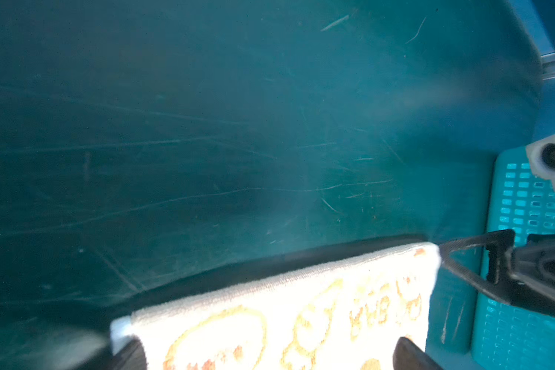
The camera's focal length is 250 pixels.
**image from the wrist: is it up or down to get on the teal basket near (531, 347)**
Down.

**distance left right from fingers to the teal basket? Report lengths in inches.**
Right by 12.0 in.

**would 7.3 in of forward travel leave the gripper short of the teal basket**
No.

